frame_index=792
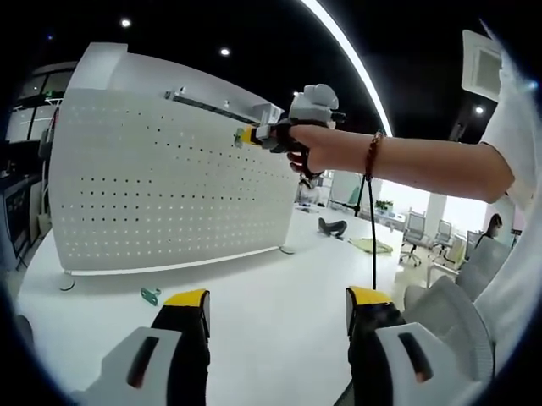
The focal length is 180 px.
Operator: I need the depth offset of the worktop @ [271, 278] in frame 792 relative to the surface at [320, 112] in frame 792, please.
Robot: 198mm.
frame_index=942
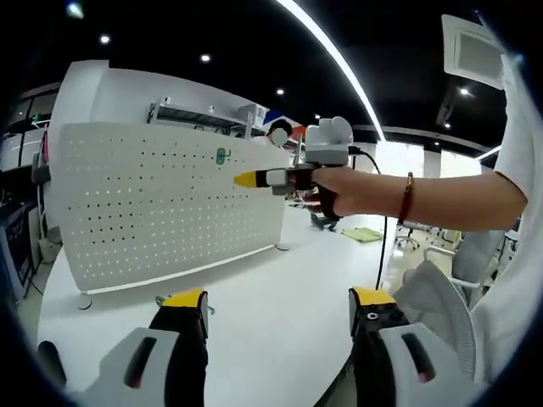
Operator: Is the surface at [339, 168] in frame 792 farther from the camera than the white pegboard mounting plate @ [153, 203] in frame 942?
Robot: No.
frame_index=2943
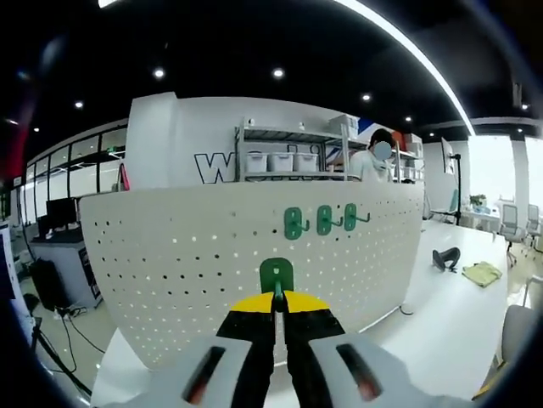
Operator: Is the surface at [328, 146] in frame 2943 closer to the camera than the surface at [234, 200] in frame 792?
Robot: No.
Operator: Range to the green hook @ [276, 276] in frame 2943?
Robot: 127mm.
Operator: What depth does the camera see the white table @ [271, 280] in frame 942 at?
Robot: 462mm.
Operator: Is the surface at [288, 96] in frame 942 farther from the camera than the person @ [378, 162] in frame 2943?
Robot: Yes.
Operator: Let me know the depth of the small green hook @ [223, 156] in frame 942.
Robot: 444mm.
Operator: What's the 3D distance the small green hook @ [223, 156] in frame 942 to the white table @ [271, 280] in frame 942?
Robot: 357mm.
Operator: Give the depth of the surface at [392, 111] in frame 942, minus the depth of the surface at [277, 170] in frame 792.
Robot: 2604mm.
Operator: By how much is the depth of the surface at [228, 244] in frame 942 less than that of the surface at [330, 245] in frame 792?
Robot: 261mm.
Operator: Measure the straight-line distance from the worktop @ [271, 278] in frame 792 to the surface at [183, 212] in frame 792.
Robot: 271mm.
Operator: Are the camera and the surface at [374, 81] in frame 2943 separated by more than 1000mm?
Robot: Yes.
